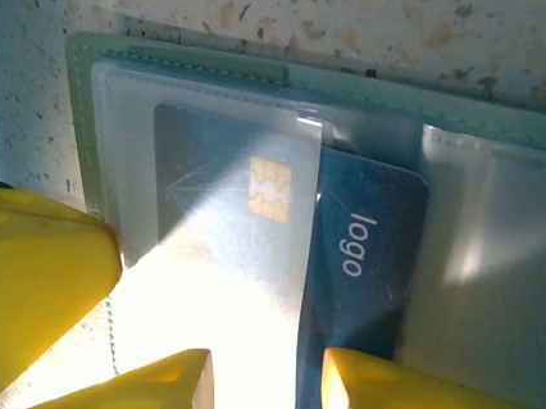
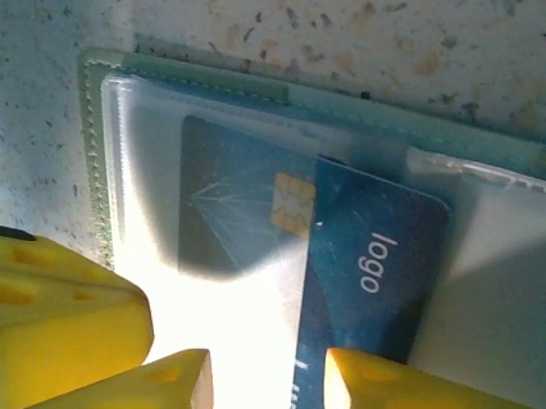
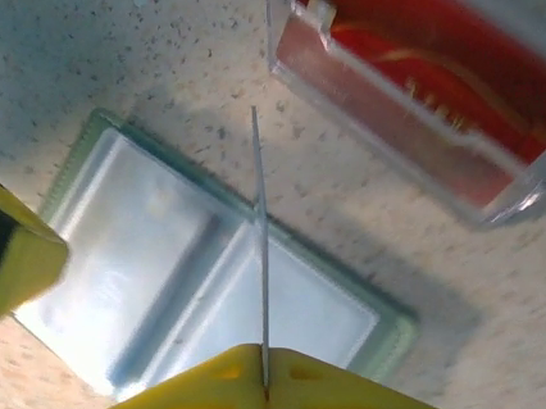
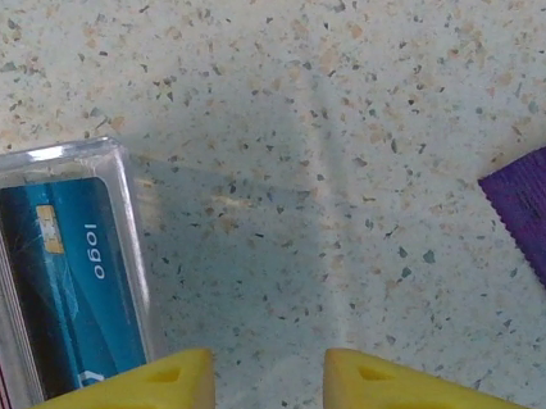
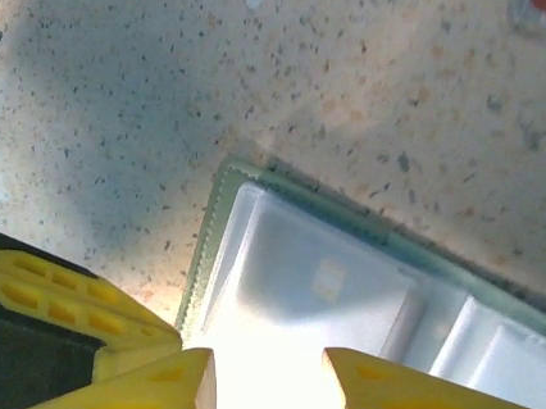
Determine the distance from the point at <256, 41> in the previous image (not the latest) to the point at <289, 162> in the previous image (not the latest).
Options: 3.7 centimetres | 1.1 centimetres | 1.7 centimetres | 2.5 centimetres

3.7 centimetres

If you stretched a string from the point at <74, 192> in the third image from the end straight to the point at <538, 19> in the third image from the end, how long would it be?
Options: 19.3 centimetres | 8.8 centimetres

19.3 centimetres

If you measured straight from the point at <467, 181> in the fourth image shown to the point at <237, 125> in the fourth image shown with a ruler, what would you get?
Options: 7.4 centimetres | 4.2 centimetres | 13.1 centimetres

7.4 centimetres

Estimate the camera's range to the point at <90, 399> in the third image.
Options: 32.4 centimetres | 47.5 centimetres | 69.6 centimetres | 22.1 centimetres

22.1 centimetres

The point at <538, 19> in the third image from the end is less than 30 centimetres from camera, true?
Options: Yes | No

Yes

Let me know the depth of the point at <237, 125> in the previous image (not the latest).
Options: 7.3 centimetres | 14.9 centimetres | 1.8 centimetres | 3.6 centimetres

14.9 centimetres

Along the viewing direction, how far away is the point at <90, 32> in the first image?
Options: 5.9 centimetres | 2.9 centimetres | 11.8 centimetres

11.8 centimetres

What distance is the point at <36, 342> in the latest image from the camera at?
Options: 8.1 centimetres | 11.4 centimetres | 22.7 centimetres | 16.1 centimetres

11.4 centimetres

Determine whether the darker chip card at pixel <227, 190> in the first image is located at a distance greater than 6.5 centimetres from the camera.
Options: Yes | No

Yes

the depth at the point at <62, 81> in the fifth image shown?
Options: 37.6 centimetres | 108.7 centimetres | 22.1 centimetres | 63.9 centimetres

22.1 centimetres

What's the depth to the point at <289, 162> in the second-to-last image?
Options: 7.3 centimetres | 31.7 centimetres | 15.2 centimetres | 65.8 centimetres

15.2 centimetres

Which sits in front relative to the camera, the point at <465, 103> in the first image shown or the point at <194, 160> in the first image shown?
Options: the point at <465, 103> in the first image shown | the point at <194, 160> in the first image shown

the point at <465, 103> in the first image shown

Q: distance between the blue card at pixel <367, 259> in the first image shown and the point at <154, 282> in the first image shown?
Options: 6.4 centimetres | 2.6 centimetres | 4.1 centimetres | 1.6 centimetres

6.4 centimetres

